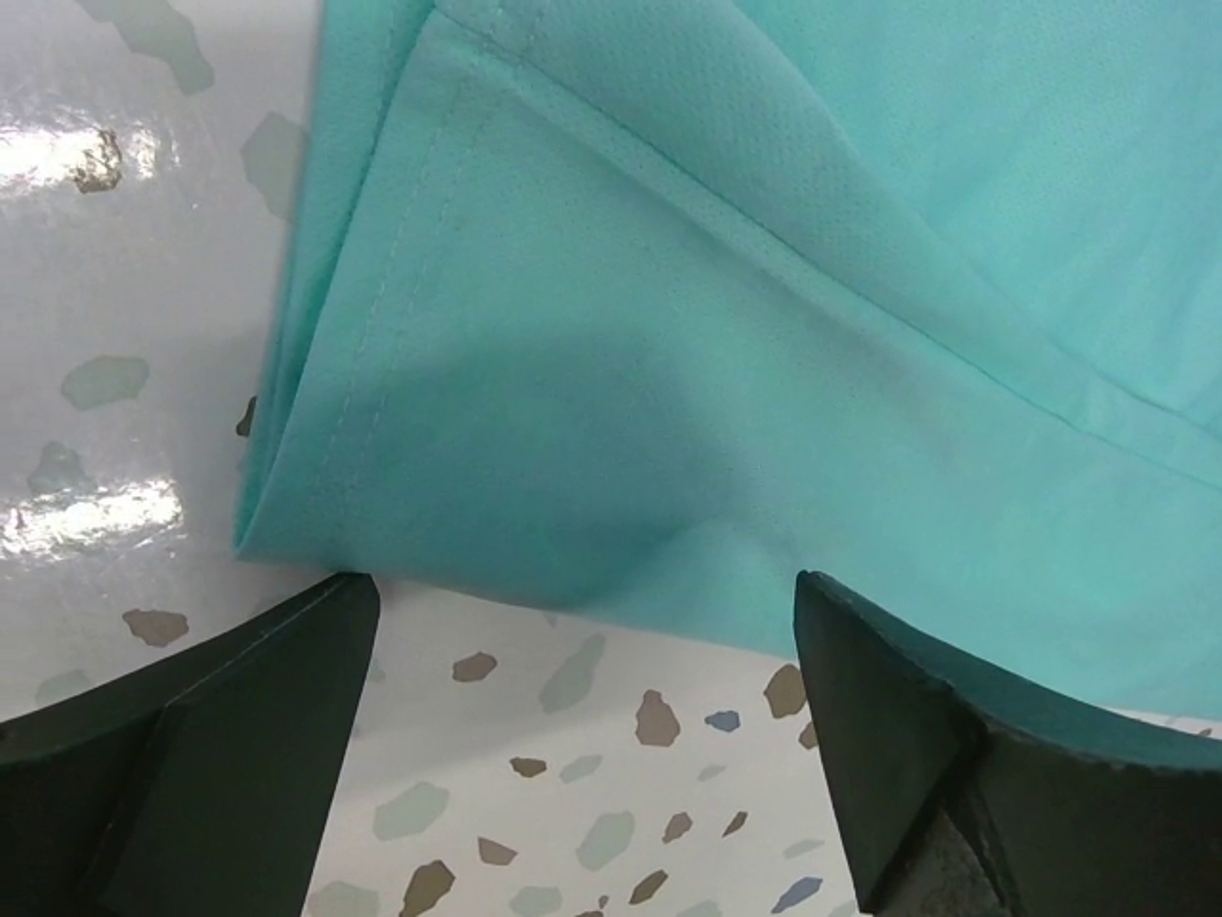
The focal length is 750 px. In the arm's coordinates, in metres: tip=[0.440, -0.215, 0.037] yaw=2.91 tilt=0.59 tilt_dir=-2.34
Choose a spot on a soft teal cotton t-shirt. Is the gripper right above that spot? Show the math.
Soft teal cotton t-shirt: pixel (684, 304)
Spot straight below the gripper: (558, 548)
Gap right in the picture ≈ 0.028 m
Gap up in the picture ≈ 0.053 m
Picture right, in the arm's axes = (cos(yaw), sin(yaw)) = (cos(2.91), sin(2.91)) = (-0.973, 0.230)
Picture up, in the arm's axes = (-sin(yaw), cos(yaw)) = (-0.230, -0.973)
Move = gap right · picture right + gap up · picture up = 0.028 · (-0.973, 0.230) + 0.053 · (-0.230, -0.973) = (-0.039, -0.045) m
Goal = tip + move = (0.440, -0.215) + (-0.039, -0.045) = (0.401, -0.260) m
Length of the move = √((-0.039)² + (-0.045)²) = 0.060 m
Lined up (within 0.02 m)? 0.060 ≥ 0.02, so no
